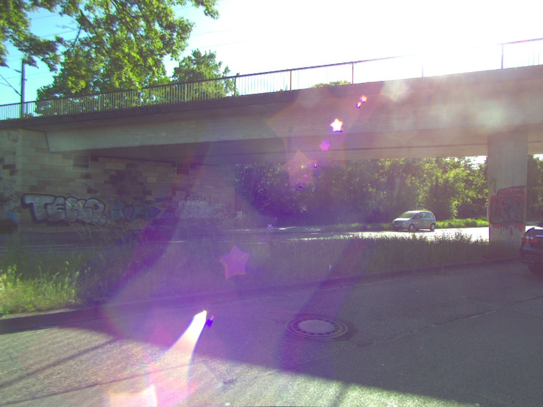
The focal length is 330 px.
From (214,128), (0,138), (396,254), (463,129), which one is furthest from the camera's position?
(0,138)

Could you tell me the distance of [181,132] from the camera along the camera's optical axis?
1660cm

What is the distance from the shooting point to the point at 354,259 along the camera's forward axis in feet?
23.1

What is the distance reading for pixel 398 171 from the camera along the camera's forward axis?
44487 millimetres

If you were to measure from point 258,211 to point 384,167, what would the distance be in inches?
582

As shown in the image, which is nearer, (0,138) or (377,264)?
(377,264)

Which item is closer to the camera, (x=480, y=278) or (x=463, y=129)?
(x=480, y=278)

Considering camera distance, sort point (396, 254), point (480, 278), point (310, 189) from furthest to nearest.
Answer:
point (310, 189) > point (396, 254) > point (480, 278)

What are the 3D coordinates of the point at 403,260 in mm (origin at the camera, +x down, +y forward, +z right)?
(1244, 7486, 3004)

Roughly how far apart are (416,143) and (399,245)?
10005mm

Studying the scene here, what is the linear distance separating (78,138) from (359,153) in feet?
51.6

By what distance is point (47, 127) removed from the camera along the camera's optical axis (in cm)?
1930

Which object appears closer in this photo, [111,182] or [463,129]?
[463,129]

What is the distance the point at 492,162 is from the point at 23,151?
2347 cm

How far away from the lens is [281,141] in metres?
16.4

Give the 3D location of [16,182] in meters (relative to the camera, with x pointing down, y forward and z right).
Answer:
(-1.12, 19.13, -14.17)

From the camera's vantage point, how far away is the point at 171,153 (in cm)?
2090

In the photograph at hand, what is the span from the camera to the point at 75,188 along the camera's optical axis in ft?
66.4

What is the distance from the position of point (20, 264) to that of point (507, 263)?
939 centimetres

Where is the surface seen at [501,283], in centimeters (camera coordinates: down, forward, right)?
(150, 639, 451)

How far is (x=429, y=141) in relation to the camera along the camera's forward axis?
15.7 meters

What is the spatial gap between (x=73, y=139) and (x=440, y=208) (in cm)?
4124

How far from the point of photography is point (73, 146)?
62.3 ft
